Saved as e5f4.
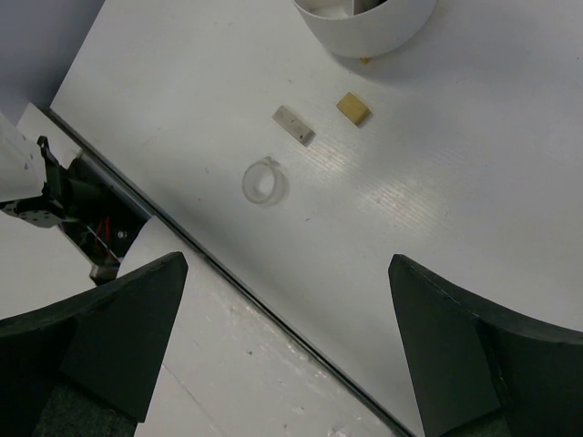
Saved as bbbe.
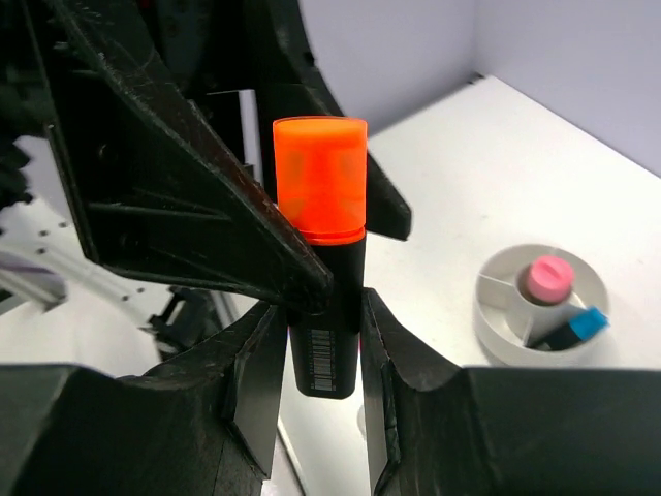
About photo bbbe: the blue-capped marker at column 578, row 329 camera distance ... 453 mm
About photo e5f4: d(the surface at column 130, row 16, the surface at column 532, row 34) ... 588 mm
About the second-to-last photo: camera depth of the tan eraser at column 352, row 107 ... 399 mm
